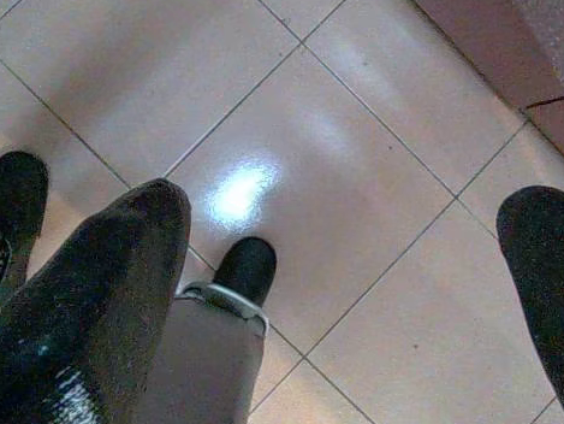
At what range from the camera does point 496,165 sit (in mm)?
648

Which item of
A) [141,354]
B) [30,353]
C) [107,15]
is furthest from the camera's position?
[107,15]

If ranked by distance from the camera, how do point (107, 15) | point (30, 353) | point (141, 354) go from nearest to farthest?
point (30, 353), point (141, 354), point (107, 15)

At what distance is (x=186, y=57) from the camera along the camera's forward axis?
625mm

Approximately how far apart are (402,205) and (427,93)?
157mm

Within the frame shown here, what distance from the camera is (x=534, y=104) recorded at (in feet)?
1.874

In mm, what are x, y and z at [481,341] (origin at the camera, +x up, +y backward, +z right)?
(-177, -663, 275)

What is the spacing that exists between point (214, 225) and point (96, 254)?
1.918 ft

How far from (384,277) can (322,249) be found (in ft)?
0.302

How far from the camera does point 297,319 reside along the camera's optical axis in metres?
0.659

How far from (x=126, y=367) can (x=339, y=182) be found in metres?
0.582

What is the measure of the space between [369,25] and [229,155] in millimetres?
259

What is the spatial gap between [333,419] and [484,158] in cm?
41.2

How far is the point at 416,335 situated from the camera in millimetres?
664

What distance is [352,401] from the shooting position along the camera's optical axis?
2.185 ft

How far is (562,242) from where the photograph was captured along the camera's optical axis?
0.077 m

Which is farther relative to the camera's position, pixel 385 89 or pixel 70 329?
pixel 385 89

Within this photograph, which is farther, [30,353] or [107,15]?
[107,15]

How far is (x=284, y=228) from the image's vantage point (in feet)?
2.140

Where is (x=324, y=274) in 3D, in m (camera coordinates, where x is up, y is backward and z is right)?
(-0.082, -0.656, 0.058)

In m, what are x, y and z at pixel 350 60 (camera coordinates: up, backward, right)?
(0.205, -0.633, 0.093)

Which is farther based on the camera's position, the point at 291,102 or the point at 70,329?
the point at 291,102

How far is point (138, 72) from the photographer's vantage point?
0.623 metres
